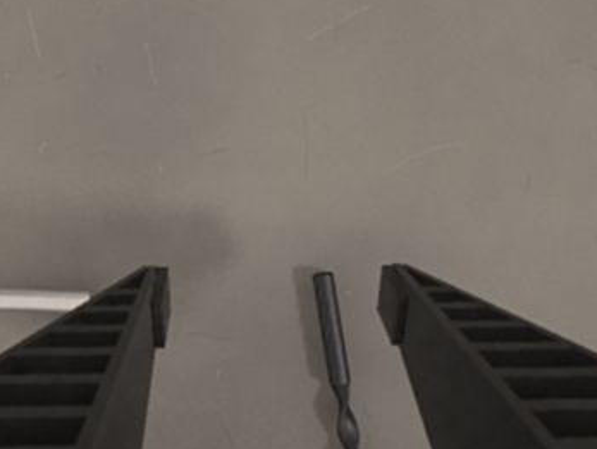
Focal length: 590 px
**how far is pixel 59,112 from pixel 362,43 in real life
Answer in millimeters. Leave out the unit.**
98

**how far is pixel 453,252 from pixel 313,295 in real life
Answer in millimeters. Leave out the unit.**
42

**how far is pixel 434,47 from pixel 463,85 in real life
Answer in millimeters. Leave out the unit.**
14

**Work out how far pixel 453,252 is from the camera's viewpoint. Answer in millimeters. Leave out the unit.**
174

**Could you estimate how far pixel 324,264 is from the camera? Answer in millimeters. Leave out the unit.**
177

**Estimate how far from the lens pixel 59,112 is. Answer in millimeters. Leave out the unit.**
184

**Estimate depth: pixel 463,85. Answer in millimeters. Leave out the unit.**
173

